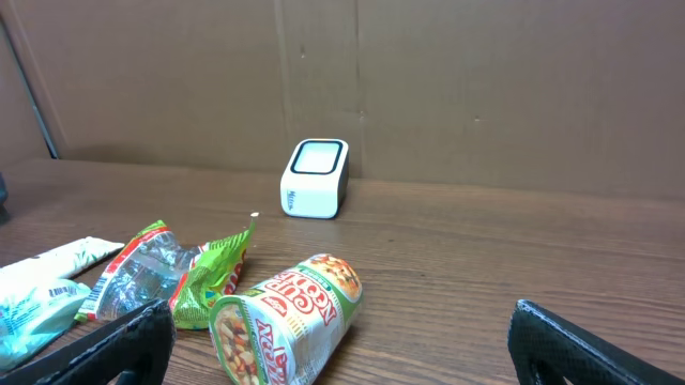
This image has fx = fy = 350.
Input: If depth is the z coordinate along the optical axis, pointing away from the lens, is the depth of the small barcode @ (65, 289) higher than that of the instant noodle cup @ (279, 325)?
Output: yes
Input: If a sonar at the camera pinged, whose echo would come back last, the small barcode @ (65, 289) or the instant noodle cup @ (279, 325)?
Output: the small barcode
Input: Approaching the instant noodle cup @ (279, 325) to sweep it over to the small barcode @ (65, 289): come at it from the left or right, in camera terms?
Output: right
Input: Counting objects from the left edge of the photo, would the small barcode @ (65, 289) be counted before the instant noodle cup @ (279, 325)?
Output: yes
